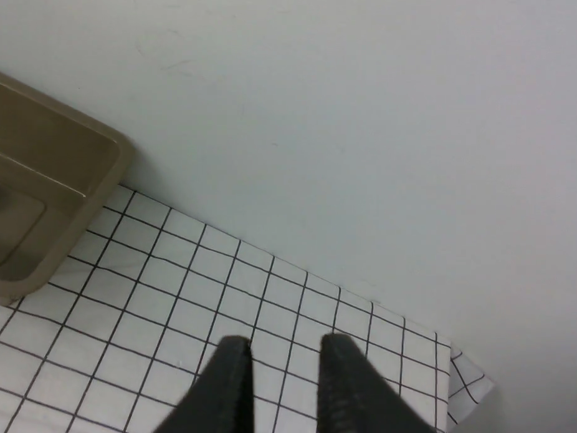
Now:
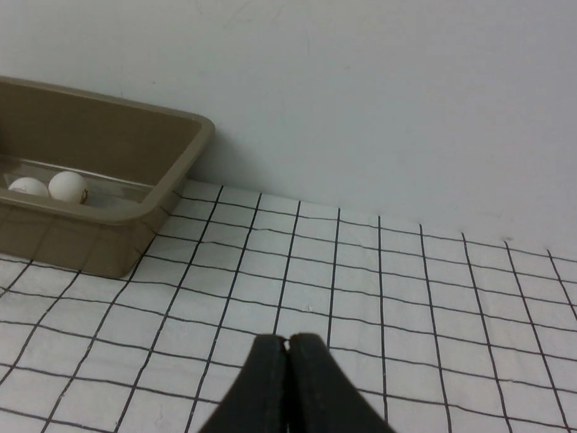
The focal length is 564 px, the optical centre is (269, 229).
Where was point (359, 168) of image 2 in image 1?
[263, 218]
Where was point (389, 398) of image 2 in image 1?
out of view
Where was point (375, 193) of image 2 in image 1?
[273, 240]
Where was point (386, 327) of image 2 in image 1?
hidden
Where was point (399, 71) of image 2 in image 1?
[317, 160]
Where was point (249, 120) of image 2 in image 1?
[169, 151]
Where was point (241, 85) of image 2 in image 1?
[167, 122]
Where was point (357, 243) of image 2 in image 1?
[244, 289]
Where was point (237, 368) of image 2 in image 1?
[100, 425]
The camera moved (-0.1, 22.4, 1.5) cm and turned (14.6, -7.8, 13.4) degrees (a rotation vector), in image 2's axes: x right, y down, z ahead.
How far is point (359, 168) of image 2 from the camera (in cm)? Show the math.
Match in image 1: (263, 218)
Lens distortion: small
Without the rotation = (263, 218) rotated by (-14.6, 7.8, -13.4) degrees = (356, 356)
Parallax in y = 356 - 168 = 188 px
Pixels from centre = 356 - 229 = 127 px
Depth = (focal length · move down - pixels from centre · move ahead) / parallax = (564 · 22.4 - 127 · 1.5) / 188 = (12633.6 - 190.5) / 188 = 12443.1 / 188 = 66.2 cm
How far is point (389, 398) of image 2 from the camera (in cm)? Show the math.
Match in image 1: out of view, so can't triangulate
Depth by eye ≈ 45.9 cm
